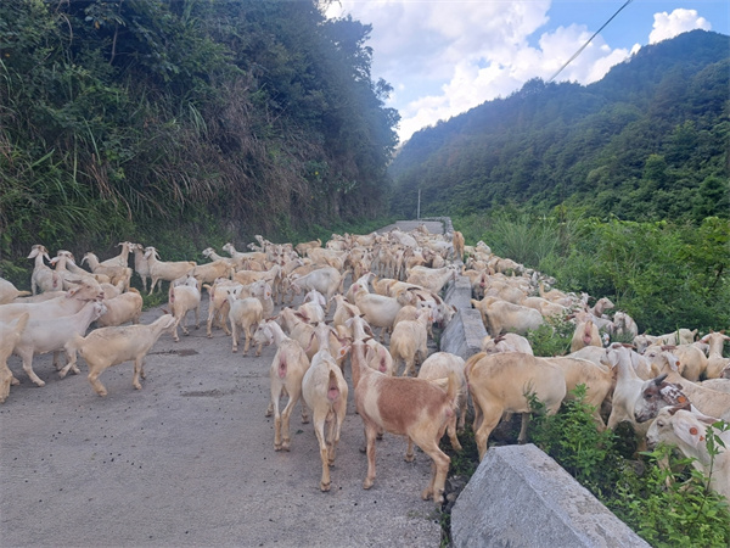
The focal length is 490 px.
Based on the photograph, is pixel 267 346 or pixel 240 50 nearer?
pixel 267 346

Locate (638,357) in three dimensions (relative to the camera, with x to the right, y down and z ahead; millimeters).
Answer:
(2743, 837, 4949)

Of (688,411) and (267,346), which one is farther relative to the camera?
(267,346)

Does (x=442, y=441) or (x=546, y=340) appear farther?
(x=546, y=340)

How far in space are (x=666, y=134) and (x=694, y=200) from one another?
8.90 metres

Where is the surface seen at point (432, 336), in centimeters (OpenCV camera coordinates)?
(111, 103, 809)

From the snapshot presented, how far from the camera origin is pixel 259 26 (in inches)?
755

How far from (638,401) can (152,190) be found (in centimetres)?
1077

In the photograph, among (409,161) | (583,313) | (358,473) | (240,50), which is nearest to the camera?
(358,473)

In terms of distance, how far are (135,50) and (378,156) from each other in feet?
85.5

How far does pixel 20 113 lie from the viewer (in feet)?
29.5

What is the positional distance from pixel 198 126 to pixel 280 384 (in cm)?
1046

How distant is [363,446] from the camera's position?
15.4ft

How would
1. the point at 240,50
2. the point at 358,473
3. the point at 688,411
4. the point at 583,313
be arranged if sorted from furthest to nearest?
the point at 240,50 > the point at 583,313 > the point at 358,473 > the point at 688,411

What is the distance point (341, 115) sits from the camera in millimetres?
25891

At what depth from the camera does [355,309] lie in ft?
22.2

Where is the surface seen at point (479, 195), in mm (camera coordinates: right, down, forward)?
(10928, -7459, 46844)

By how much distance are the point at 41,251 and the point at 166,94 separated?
5919 mm

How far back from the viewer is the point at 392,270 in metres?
13.2

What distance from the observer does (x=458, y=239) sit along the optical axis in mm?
15953

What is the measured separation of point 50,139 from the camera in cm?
957

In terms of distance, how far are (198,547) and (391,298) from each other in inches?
196

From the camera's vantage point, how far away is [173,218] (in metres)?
12.3
